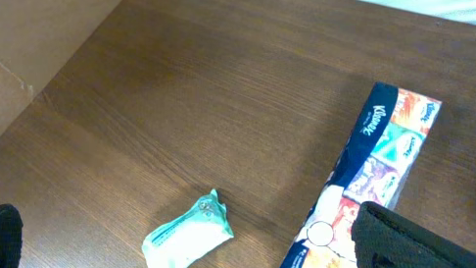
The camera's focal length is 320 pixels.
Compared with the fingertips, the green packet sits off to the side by 0.7 in to the left.
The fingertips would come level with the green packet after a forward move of 7.7 in.
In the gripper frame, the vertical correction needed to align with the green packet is 9.0 in down.
